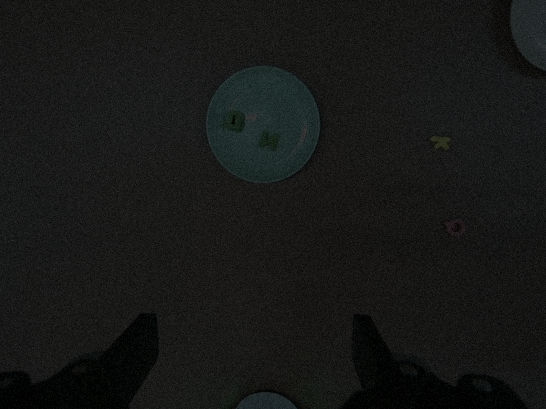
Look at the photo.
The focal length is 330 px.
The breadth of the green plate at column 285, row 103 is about 20.0 centimeters.
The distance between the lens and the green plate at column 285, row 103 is 58.5 centimeters.
